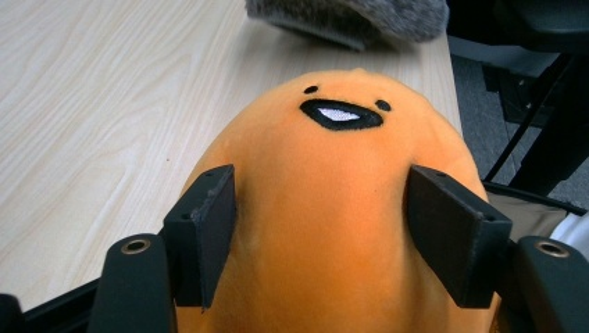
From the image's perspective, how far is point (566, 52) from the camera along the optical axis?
24.2 centimetres

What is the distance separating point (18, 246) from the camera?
170mm

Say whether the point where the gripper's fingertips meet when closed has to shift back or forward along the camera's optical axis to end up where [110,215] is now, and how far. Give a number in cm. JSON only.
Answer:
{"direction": "forward", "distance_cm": 6.8}

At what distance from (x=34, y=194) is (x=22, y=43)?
17.5cm

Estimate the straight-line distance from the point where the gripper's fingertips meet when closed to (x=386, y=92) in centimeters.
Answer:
4.7

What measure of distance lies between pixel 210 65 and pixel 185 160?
10.1 cm

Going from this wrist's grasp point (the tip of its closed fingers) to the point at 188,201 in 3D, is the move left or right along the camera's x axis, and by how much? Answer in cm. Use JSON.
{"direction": "left", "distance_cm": 3.5}

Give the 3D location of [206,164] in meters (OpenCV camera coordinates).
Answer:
(-0.036, -0.001, 0.123)

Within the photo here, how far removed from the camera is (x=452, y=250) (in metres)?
0.073

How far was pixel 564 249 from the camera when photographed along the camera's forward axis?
0.062 meters

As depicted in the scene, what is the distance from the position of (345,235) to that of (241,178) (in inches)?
1.60

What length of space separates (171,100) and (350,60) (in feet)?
0.520

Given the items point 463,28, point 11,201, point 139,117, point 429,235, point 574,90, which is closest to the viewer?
point 429,235

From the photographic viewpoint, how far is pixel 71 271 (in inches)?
6.41

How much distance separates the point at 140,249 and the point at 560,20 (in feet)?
1.101

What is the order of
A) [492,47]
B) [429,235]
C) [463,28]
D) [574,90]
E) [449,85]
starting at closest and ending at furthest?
[429,235]
[449,85]
[574,90]
[463,28]
[492,47]

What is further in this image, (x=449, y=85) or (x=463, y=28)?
(x=463, y=28)

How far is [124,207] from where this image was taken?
18.5cm

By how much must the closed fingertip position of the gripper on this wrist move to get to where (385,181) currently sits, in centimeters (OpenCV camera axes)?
(1.9, -0.3, -2.0)

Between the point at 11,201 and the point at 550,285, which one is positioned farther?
the point at 11,201

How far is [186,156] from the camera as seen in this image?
0.209m

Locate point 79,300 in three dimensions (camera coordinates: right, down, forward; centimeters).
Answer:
(-4.4, 2.7, 6.1)

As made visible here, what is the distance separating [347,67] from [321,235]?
0.215 m

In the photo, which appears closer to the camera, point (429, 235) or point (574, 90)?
point (429, 235)

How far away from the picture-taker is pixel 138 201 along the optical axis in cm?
18.8

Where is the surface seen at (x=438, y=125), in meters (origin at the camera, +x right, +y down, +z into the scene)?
(0.056, -0.016, 0.118)

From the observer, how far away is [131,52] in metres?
0.270
